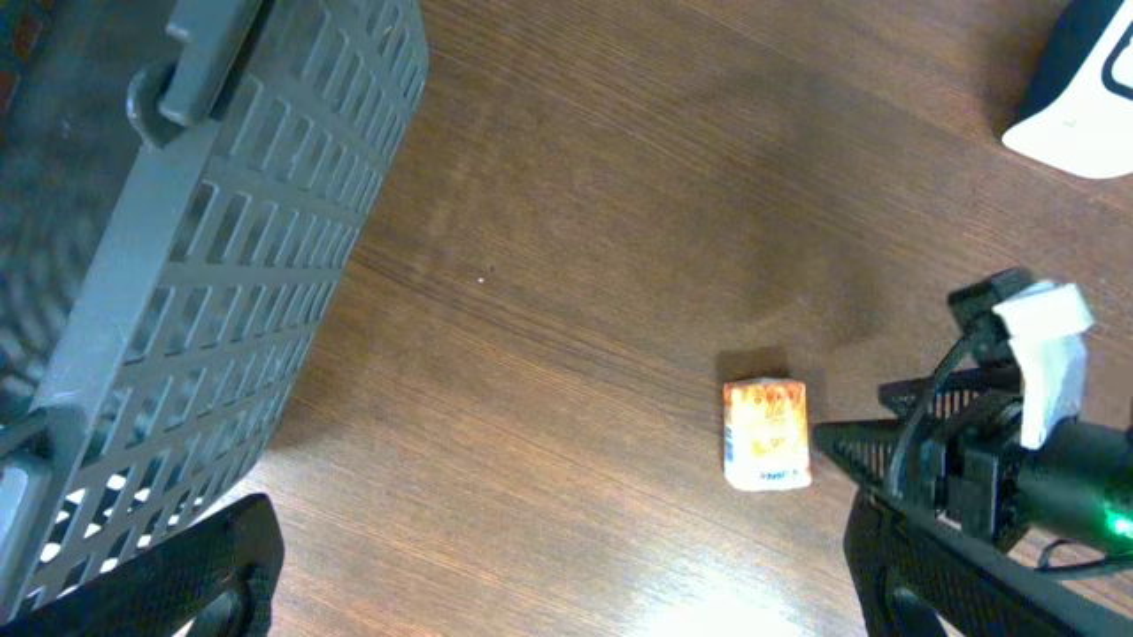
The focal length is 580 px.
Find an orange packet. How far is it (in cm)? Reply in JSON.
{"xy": [765, 400], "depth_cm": 40.6}
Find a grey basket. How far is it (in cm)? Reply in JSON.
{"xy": [174, 347], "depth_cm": 21.1}
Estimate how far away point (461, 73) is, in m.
0.413
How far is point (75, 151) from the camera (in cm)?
39.7
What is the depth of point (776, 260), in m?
0.424
